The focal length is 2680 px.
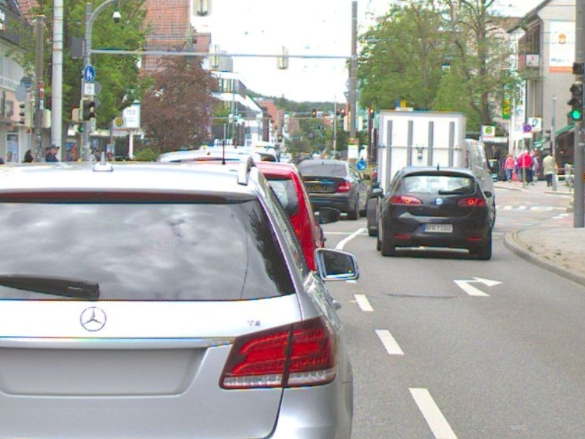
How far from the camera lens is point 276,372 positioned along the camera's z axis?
903cm

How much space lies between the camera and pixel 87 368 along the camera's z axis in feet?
29.5

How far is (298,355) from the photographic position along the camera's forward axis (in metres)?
9.05

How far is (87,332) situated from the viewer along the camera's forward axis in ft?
29.4

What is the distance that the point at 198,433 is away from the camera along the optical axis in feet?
29.3

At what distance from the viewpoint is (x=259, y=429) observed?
29.5ft

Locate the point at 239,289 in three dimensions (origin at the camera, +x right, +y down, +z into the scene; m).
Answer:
(-0.18, 0.23, 9.03)

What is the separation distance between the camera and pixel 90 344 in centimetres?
892

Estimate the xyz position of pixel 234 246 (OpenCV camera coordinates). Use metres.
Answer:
(-0.19, 0.09, 9.01)

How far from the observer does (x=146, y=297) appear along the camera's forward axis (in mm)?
8936

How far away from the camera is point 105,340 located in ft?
29.4

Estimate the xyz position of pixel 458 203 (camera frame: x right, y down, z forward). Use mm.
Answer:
(2570, -245, 41363)

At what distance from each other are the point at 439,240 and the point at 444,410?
83.5 ft
